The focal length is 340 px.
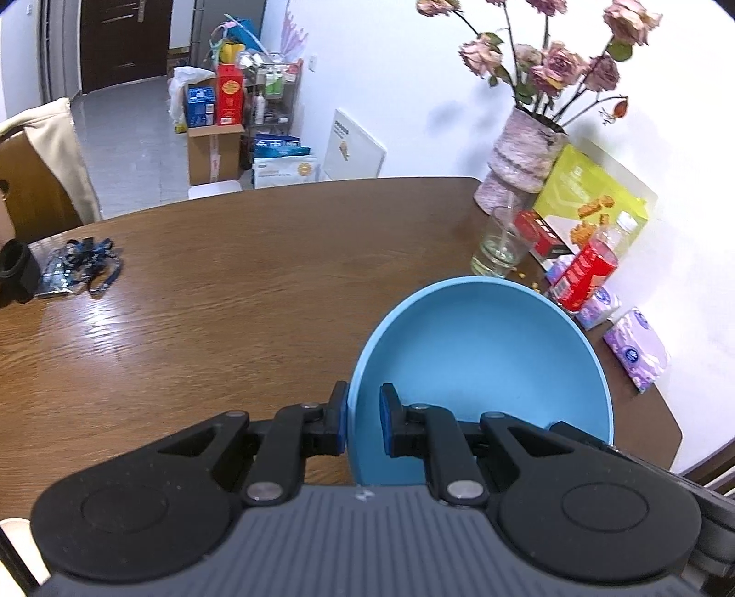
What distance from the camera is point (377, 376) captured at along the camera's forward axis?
0.166 metres

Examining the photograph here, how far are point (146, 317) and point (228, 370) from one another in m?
0.133

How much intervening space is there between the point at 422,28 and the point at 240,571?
1216 millimetres

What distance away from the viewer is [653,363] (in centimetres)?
45.4

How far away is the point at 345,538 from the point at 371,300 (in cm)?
42.2

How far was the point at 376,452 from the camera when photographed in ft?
0.509

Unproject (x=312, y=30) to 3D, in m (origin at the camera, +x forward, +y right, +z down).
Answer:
(1.371, -0.296, -1.470)

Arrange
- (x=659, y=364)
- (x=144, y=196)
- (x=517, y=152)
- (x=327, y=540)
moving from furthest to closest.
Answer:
(x=144, y=196) > (x=517, y=152) > (x=659, y=364) > (x=327, y=540)

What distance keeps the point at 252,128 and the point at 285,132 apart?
21.7cm

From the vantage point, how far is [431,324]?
185 millimetres

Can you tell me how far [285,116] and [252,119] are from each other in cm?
20.4

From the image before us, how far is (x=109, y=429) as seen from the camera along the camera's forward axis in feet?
0.882

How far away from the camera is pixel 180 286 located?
40.3 centimetres

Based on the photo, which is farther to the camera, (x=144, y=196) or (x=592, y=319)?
(x=144, y=196)

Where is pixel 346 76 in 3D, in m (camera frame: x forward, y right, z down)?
(1.240, -0.094, -0.995)

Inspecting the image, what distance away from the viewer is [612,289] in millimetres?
583

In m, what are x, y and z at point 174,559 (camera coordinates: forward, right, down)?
(0.038, -0.031, 0.040)

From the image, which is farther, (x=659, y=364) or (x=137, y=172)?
(x=137, y=172)

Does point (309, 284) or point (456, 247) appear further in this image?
point (456, 247)

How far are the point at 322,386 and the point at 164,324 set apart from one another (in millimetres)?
206

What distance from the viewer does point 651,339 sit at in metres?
0.486

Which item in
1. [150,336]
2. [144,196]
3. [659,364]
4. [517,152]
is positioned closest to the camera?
[150,336]

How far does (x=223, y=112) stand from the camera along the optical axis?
4.792 ft
